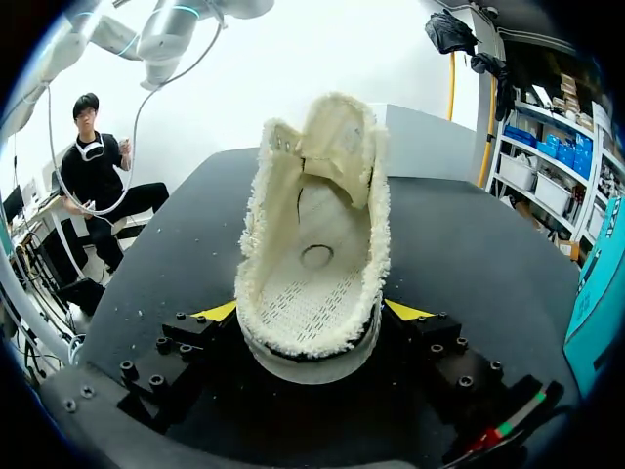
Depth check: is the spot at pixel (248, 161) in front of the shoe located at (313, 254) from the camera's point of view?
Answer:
Nope.
